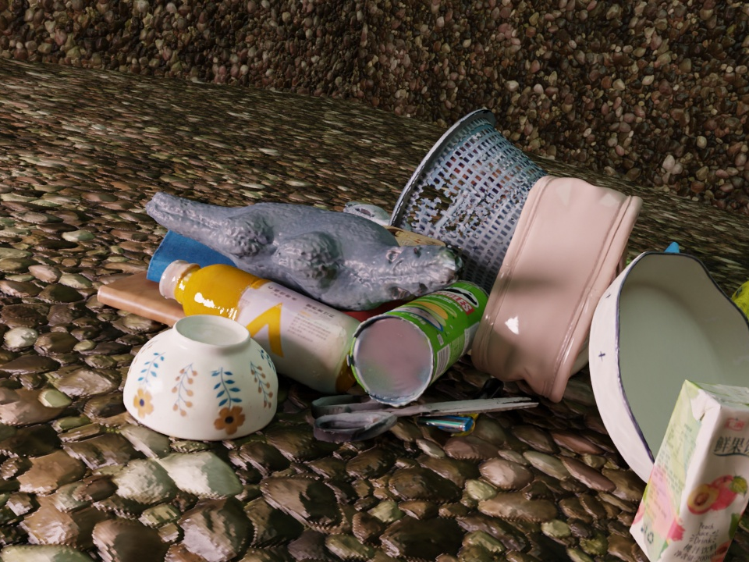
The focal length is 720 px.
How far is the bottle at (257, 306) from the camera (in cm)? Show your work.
Edges: (159, 285), (353, 376)
True size across the view ≈ 18.4 cm
Apparent size = √((353 − 159)² + (376 − 285)²) = 214 px
Depth = focal length × true size / apparent size = 720 × 18.4 / 214 = 61.9 cm
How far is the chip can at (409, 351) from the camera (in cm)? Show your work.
Edges: (348, 358), (488, 297)
True size across the view ≈ 13.6 cm
Apparent size = √((488 − 348)² + (358 − 297)²) = 153 px
Depth = focal length × true size / apparent size = 720 × 13.6 / 153 = 64.0 cm
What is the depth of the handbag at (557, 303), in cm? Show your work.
Edges: (583, 180), (506, 381)
True size across the view ≈ 20.9 cm
Apparent size = √((583 − 506)² + (381 − 180)²) = 215 px
Depth = focal length × true size / apparent size = 720 × 20.9 / 215 = 70.0 cm
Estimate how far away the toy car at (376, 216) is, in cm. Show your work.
Edges: (344, 206), (401, 229)
True size across the view ≈ 9.9 cm
Apparent size = √((401 − 344)² + (229 − 206)²) = 61 px
Depth = focal length × true size / apparent size = 720 × 9.9 / 61 = 116.9 cm
